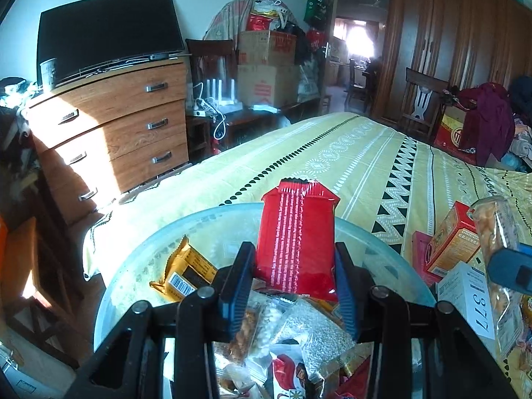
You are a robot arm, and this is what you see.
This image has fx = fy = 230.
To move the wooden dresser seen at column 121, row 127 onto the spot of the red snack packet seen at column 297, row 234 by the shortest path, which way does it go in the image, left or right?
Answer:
Right
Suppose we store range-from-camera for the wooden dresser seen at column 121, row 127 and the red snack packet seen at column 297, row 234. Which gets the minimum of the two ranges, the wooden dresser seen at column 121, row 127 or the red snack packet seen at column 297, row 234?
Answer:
The red snack packet
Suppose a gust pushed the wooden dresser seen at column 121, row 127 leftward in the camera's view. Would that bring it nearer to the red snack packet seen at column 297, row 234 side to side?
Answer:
No
